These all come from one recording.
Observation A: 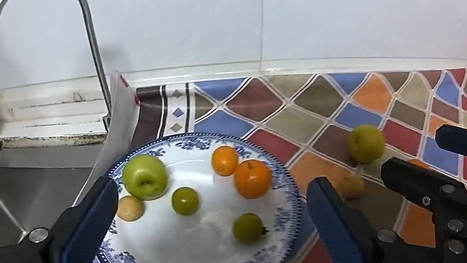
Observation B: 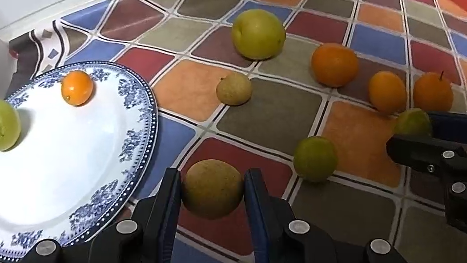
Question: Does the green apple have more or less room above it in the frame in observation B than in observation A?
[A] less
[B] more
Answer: [A] less

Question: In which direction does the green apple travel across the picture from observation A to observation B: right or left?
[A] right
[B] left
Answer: [A] right

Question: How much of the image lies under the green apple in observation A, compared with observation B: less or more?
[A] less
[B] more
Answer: [A] less

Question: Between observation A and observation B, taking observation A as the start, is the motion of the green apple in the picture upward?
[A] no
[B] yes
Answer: [B] yes

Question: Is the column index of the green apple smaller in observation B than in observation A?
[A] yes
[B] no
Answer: [B] no

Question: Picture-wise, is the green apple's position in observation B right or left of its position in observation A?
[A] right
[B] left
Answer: [A] right

